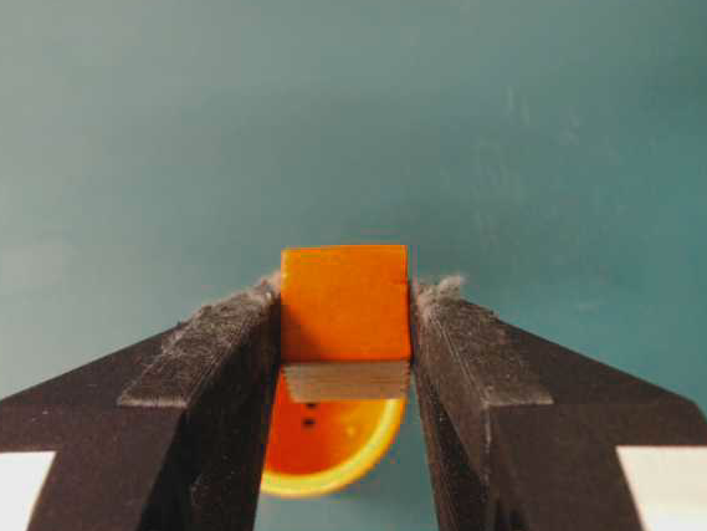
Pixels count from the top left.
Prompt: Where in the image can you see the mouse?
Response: not found

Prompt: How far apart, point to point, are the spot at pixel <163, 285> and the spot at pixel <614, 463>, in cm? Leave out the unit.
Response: 23.6

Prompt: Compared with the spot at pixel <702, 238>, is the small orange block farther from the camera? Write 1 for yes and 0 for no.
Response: 0

